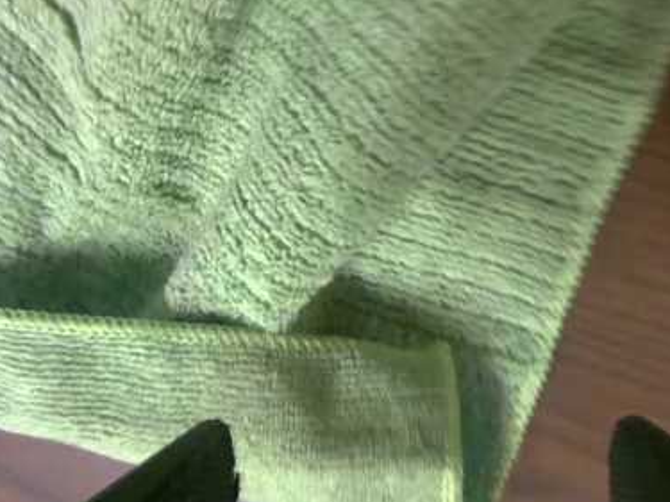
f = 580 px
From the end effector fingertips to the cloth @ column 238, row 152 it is 8.9 centimetres.
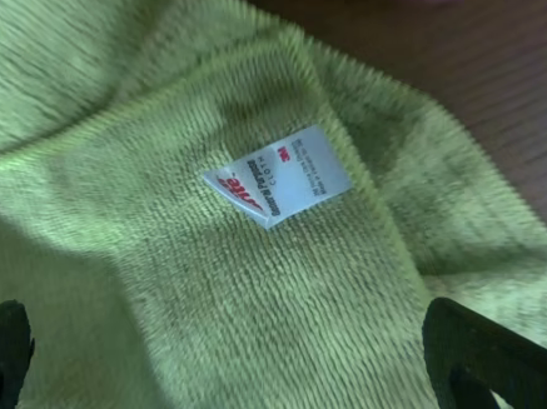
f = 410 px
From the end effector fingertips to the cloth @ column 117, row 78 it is 7.9 centimetres.
